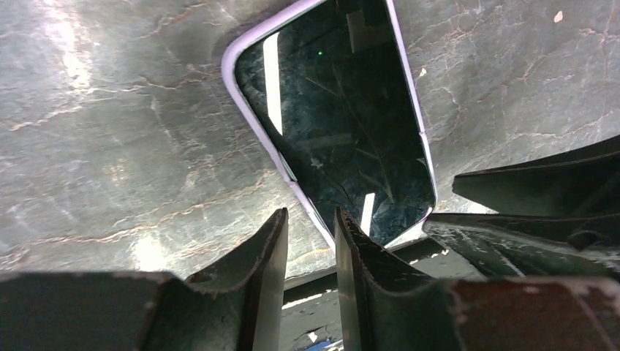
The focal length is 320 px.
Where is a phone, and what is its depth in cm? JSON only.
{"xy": [317, 73], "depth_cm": 13.7}
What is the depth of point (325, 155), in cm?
15.7
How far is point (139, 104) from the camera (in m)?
0.119
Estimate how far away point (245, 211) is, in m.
0.163
